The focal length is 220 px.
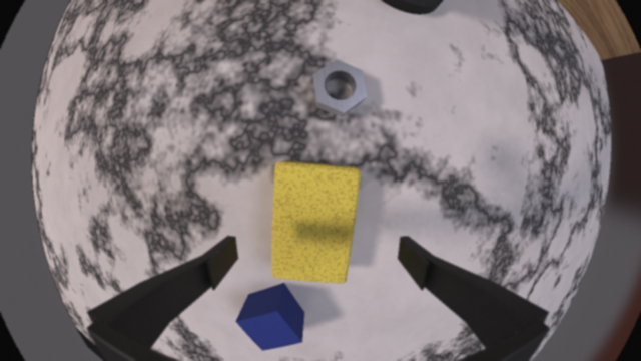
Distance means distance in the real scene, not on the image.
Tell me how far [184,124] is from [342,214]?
6.54 inches

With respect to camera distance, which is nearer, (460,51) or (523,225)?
(460,51)

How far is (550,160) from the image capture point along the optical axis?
18.1cm

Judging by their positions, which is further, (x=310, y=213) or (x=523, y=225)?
(x=523, y=225)

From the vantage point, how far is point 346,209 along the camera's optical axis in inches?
5.93

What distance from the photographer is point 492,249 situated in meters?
0.19

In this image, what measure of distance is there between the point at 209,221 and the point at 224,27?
7.58 inches

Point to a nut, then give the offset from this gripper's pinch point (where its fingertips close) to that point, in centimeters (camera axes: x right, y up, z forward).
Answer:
[345,75], offset (2.1, 12.3, 4.4)

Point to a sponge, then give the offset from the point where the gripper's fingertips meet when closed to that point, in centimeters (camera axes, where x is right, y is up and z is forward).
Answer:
(313,221), offset (-0.3, 1.0, 3.7)

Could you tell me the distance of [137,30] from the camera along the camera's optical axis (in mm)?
154

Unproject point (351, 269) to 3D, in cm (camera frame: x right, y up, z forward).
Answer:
(2.9, -8.5, 19.3)

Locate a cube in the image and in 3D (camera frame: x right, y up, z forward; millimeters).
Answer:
(272, 318), at (-40, -115, 151)

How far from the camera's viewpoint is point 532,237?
195 mm

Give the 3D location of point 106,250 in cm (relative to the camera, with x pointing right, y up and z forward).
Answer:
(-31.4, -10.2, 19.1)

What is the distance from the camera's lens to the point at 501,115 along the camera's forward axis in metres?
0.17

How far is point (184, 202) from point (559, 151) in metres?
0.51

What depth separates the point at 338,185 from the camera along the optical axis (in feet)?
0.49

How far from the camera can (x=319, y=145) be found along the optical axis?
7.00 inches

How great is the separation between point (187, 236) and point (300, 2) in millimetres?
260

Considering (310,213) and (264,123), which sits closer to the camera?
(310,213)
